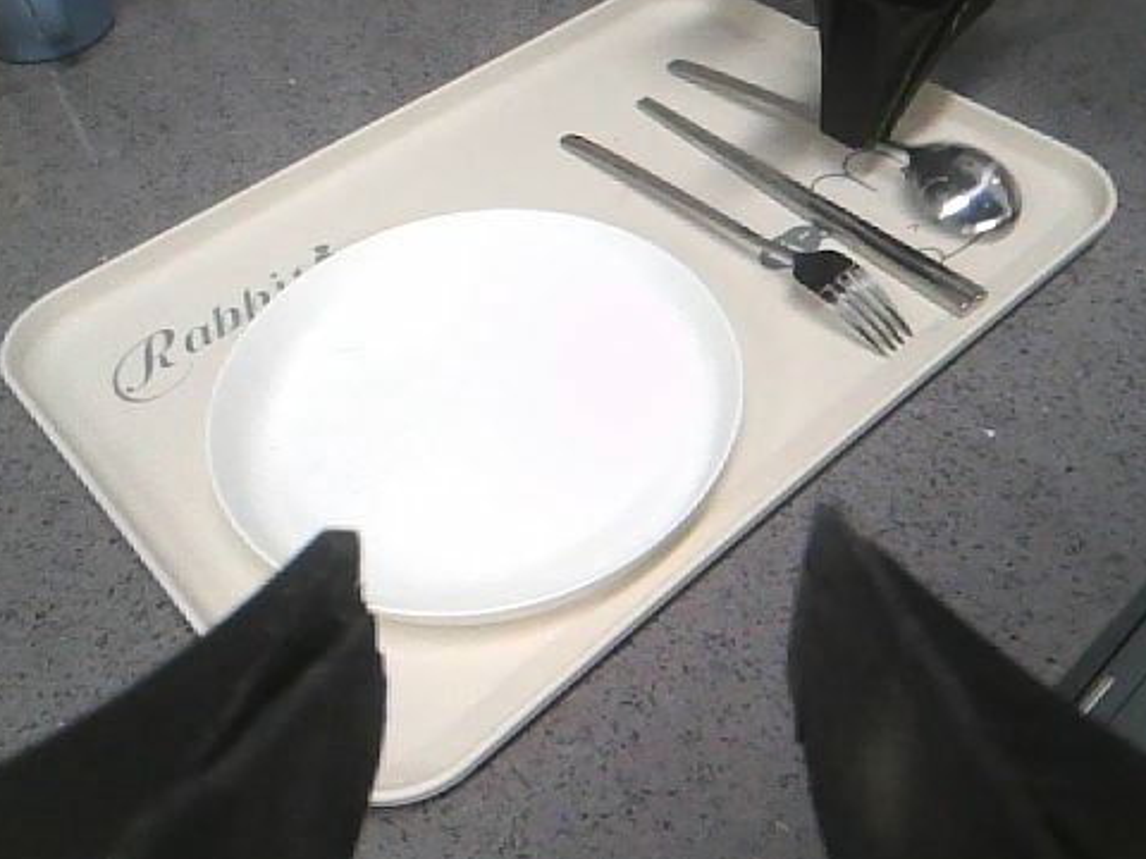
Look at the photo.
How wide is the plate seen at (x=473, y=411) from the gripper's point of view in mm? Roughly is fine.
180 mm
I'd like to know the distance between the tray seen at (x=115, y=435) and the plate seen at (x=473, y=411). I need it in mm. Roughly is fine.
129 mm
